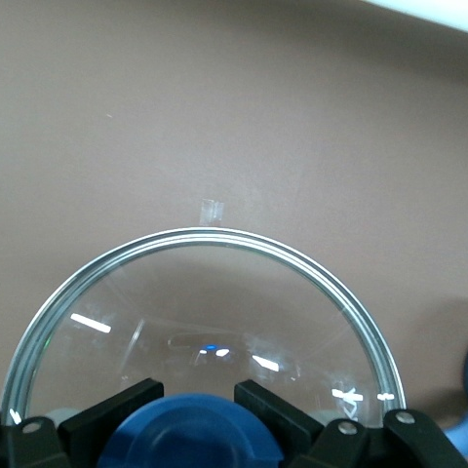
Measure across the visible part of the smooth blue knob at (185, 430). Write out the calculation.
True size ≈ 4.4 cm
Endpoints: (115, 430), (268, 430)
Apparent size = 268 - 115 = 153 px
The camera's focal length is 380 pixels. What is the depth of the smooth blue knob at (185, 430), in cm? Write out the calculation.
Depth = focal length * true size / apparent size = 380 * 4.4 / 153 = 10.9 cm
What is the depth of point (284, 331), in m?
0.425
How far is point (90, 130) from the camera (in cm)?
42.0
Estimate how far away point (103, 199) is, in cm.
42.3
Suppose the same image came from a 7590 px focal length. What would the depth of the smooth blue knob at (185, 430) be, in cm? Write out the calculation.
Depth = focal length * true size / apparent size = 7590 * 4.4 / 153 = 218.3 cm
